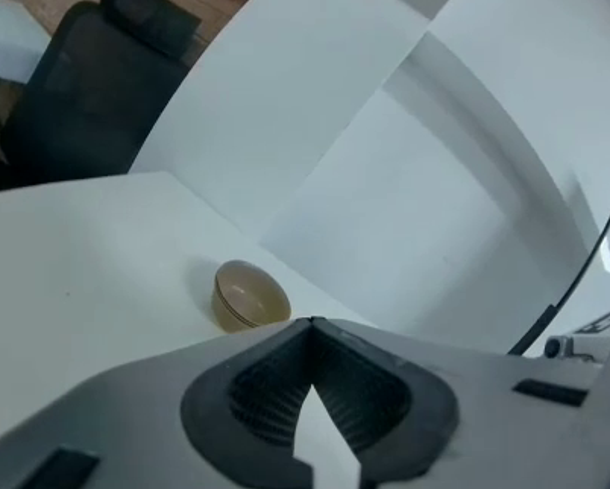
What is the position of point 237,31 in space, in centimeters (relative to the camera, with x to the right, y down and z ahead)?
(-17.0, -51.9, 40.6)

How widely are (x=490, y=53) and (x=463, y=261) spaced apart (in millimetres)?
692

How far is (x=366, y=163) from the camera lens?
66.6cm

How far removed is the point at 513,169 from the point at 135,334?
1.101 metres

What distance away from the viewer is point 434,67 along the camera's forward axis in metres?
0.513

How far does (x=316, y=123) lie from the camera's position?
473 mm

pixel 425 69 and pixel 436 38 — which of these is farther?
pixel 425 69

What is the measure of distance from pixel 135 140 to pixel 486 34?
3.548 ft

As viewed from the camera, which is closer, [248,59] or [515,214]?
[248,59]

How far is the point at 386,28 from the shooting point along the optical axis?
387 mm

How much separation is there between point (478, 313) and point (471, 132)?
28.44 inches

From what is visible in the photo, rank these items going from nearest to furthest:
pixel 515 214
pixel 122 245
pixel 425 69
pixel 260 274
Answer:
pixel 122 245 < pixel 260 274 < pixel 425 69 < pixel 515 214

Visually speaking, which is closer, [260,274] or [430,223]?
[260,274]

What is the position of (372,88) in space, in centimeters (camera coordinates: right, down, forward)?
(15.8, -35.4, 44.1)

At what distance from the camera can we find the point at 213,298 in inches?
11.50

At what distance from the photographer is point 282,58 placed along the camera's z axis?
0.427 m

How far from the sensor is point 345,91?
44.6 centimetres

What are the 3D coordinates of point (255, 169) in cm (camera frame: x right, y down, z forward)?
(-11.7, -17.5, 51.1)

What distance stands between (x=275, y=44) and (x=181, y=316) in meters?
0.586

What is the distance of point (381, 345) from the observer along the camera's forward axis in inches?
3.33

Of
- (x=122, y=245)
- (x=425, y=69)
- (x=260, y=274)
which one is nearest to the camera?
(x=122, y=245)

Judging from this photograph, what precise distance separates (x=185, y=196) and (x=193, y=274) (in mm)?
241

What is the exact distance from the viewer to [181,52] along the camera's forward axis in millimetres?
494
